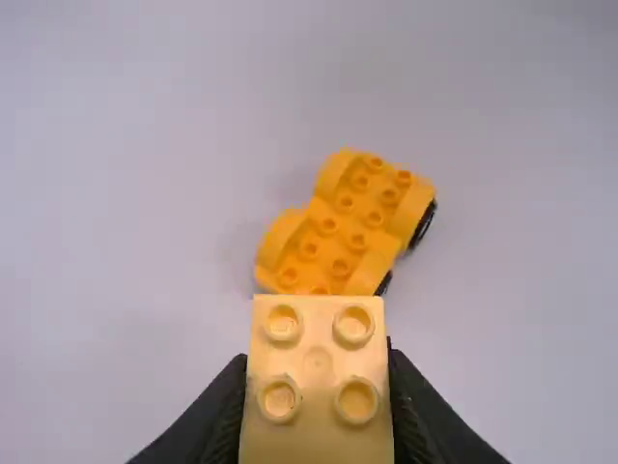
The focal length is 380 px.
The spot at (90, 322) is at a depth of 17.5 cm.
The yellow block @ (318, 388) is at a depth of 8.2 cm.
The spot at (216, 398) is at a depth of 6.9 cm.
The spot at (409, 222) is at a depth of 17.7 cm.
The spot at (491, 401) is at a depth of 16.0 cm.
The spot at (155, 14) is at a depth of 32.1 cm.
